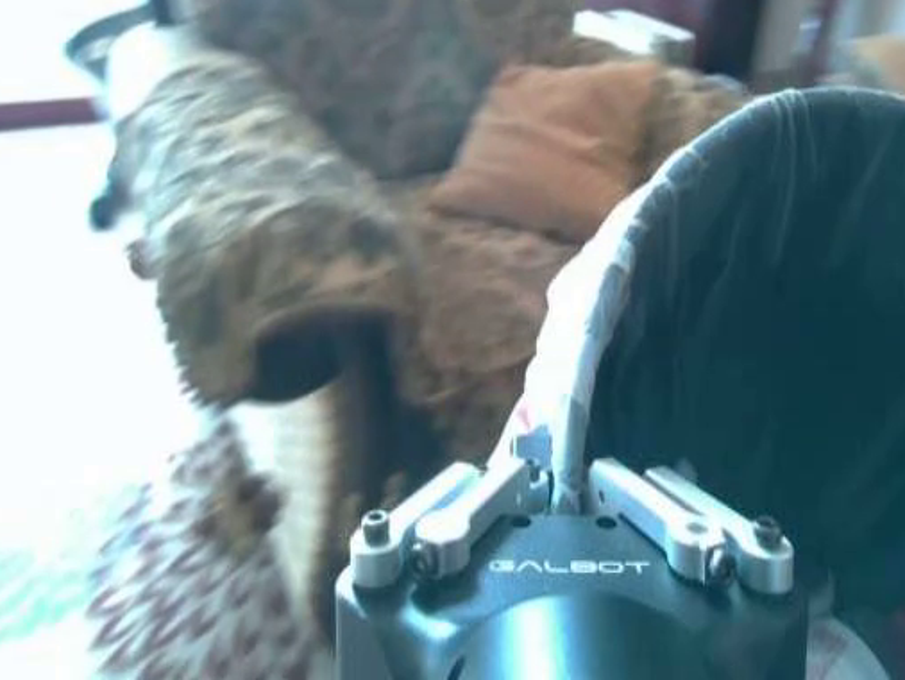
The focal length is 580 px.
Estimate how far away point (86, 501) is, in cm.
113.7
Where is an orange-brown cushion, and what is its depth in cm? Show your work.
Location: (551, 151)
Opposite edges: (475, 120), (637, 157)
Size in the image = √((637 - 475)² + (157 - 120)²) = 166 px
True size ≈ 37.2 cm
Depth = focal length · true size / size in the image = 580 · 37.2 / 166 = 130.0 cm
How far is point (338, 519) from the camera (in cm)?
86.0
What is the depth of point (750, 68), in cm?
263.1
